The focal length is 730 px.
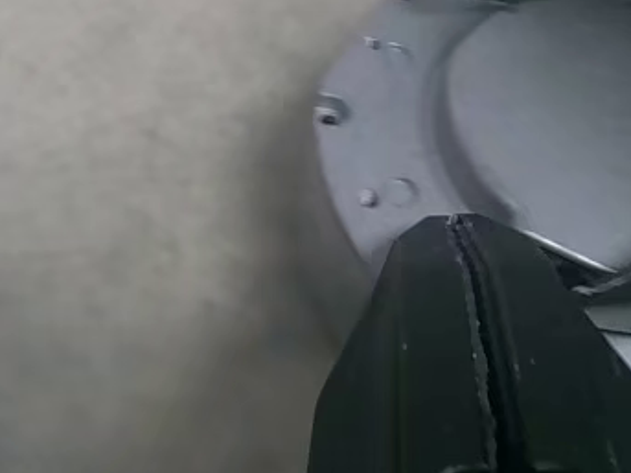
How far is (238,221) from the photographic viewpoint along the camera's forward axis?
0.134 meters

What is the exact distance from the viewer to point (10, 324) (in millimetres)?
118

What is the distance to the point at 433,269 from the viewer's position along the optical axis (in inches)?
3.00

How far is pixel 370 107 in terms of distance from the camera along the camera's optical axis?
0.117 metres

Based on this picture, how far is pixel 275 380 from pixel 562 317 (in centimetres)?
6.2

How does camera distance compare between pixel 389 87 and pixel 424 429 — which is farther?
pixel 389 87

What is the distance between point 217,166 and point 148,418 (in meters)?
0.049

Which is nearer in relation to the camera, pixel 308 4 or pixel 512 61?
pixel 512 61

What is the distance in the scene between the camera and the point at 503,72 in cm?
11.9

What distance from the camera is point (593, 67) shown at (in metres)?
0.122

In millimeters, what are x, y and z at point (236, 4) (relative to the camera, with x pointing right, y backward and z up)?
(-18, -167, 54)

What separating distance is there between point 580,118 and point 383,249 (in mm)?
42

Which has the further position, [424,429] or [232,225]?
[232,225]

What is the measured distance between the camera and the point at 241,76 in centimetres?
15.4

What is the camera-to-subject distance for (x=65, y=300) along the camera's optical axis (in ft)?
0.398

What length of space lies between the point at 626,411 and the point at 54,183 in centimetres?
10.7

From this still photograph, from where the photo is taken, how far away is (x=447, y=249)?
8.1cm

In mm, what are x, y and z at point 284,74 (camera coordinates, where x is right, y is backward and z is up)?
(-7, -156, 35)

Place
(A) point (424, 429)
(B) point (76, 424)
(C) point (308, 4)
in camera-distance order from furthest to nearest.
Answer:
(C) point (308, 4) → (B) point (76, 424) → (A) point (424, 429)

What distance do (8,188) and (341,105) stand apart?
62mm

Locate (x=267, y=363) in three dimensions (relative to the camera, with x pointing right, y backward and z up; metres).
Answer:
(-0.008, -0.121, -0.020)

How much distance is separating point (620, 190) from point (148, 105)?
90mm

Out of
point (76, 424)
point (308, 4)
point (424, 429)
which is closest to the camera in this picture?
point (424, 429)
